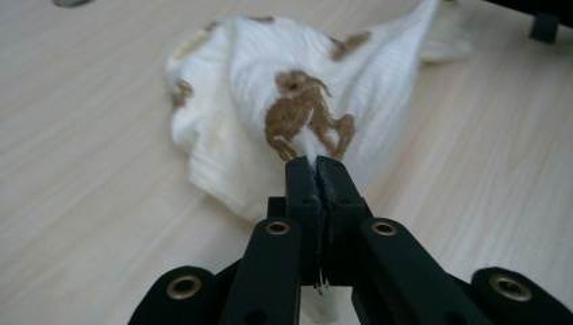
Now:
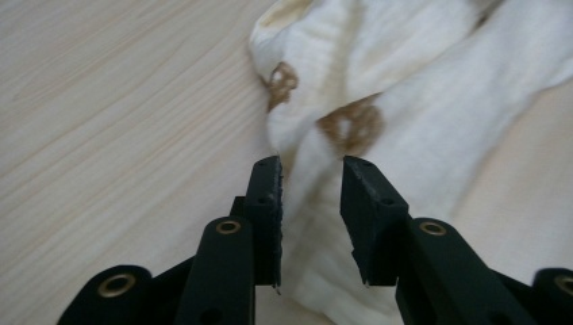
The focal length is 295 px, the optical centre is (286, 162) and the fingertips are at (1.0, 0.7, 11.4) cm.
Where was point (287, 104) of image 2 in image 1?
[185, 109]
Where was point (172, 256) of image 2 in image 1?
[102, 227]
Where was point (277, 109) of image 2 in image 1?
[178, 112]
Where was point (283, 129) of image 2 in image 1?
[182, 125]
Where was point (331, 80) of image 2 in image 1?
[223, 89]
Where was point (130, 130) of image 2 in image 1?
[68, 142]
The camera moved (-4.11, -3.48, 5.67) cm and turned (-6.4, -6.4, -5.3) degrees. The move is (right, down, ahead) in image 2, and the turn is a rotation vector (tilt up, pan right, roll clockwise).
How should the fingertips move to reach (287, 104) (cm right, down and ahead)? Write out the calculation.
Same point in image 1: (185, 109)
Lens distortion: small
Corrected for the turn = (185, 109) rotated by (6.4, 6.4, 5.3) degrees = (225, 69)
Parallax in x = 225 - 287 = -62 px
Pixels from centre = 225 - 286 = -61 px
Depth = (focal length · move right - pixels from centre · move ahead) / parallax = (295 · (-4.11) - (-61) · 5.67) / (-62) = (-1212.45 - (-345.87)) / (-62) = -866.58 / (-62) = 14.0 cm
Right of the camera = (x - centre x) · depth / focal length = (287 - 286) · 14.0 / 295 = 0.0 cm
Down from the camera = (y - centre y) · depth / focal length = (104 - 162) · 14.0 / 295 = -2.8 cm
From the fingertips = (right, down, depth) - fingertips = (0.0, -2.8, 14.0) - (1.0, 0.7, 11.4) = (-1.0, -3.5, 2.6) cm
Is that point where the fingertips would close? no
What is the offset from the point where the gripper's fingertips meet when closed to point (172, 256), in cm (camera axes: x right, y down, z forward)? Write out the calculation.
Same point in image 1: (102, 227)
Lens distortion: small
Corrected for the turn = (102, 227) rotated by (6.4, 6.4, 5.3) degrees = (144, 176)
Parallax in y = 176 - 256 = -80 px
Pixels from centre = 176 - 162 = 14 px
Depth = (focal length · move down - pixels from centre · move ahead) / parallax = (295 · (-3.48) - 14 · 5.67) / (-80) = (-1026.6 - 79.38) / (-80) = -1105.98 / (-80) = 13.8 cm
Right of the camera = (x - centre x) · depth / focal length = (172 - 286) · 13.8 / 295 = -5.3 cm
Down from the camera = (y - centre y) · depth / focal length = (256 - 162) · 13.8 / 295 = 4.4 cm
From the fingertips = (right, down, depth) - fingertips = (-5.3, 4.4, 13.8) - (1.0, 0.7, 11.4) = (-6.3, 3.7, 2.4) cm
Is that point where the fingertips would close? no
